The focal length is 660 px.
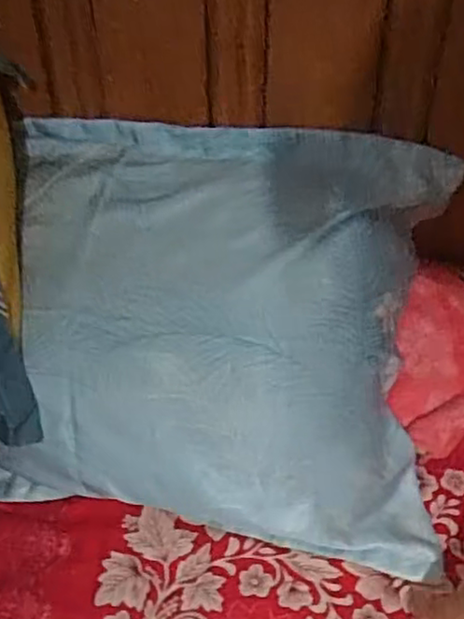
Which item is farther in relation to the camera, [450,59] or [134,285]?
[450,59]

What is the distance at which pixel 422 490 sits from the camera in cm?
71.7

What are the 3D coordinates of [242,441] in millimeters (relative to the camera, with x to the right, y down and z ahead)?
(11, 136, 663)

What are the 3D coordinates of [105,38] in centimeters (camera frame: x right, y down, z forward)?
(-15.4, -32.9, 87.9)

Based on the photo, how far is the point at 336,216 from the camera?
0.72 meters

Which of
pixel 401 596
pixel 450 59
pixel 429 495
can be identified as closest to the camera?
pixel 401 596

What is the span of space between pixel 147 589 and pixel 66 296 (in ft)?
1.04

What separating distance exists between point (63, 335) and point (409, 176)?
422mm

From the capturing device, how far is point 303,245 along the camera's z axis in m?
0.71

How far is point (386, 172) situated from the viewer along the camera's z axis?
764mm

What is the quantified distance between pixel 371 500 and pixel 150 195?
0.41 meters

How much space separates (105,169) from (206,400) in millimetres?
292

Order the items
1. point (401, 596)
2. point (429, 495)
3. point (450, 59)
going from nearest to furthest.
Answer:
point (401, 596) → point (429, 495) → point (450, 59)

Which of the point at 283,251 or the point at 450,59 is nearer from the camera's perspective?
the point at 283,251

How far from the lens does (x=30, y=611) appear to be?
2.136ft

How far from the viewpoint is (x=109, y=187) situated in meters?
0.76

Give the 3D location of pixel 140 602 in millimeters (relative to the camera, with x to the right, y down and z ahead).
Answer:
(-94, 303, 655)

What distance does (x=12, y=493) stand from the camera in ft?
2.42

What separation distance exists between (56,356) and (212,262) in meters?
0.19

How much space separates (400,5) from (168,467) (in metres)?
0.55

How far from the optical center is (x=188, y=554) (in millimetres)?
687

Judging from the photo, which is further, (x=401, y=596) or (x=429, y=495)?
(x=429, y=495)

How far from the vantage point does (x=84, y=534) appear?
2.307ft
